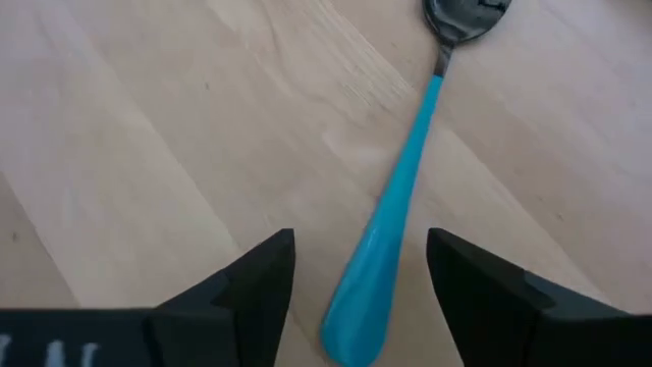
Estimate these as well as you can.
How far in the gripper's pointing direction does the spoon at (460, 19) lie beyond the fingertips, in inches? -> around 2.5 inches
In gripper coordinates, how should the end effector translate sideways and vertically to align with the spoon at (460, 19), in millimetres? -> right 48 millimetres; up 73 millimetres
